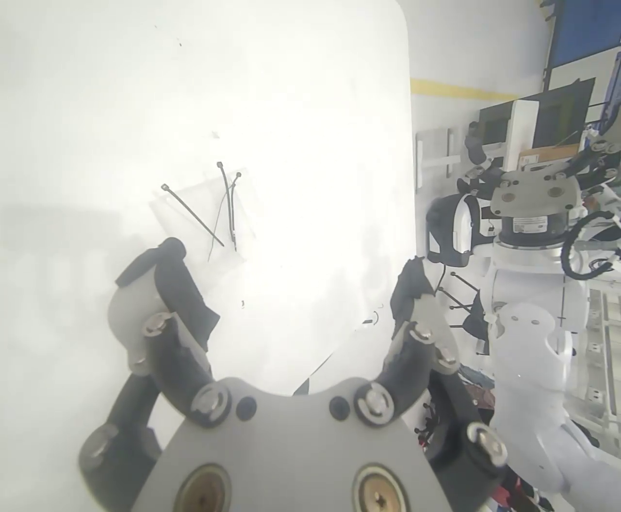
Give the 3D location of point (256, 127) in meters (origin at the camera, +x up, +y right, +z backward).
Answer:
(0.160, -0.053, -0.273)

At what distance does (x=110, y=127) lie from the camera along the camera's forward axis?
190 mm

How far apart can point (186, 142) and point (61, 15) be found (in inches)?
4.31

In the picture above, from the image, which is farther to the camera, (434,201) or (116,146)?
(434,201)

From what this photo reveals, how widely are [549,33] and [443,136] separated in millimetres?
4321

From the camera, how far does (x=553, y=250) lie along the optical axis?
260mm

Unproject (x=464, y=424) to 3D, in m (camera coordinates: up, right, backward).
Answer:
(-0.052, 0.051, -0.066)

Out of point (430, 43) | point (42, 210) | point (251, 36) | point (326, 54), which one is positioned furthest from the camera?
point (430, 43)

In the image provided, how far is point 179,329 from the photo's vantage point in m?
0.078

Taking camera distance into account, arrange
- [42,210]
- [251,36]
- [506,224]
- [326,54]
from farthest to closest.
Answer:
1. [326,54]
2. [506,224]
3. [251,36]
4. [42,210]

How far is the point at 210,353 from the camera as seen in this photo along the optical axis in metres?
0.276

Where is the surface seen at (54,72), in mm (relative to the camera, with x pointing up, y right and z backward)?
(140, -188, -166)

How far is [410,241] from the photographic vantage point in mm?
592

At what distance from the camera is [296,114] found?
1.007 ft

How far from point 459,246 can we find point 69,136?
2.525 metres

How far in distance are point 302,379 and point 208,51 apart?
47.9 centimetres

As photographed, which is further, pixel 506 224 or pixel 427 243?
pixel 427 243

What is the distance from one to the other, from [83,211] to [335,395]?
0.244m

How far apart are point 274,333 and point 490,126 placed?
319.1 centimetres

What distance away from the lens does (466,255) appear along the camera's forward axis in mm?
2115

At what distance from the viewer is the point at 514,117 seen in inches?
55.82

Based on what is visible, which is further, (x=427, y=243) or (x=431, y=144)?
(x=427, y=243)

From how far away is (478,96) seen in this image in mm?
2580
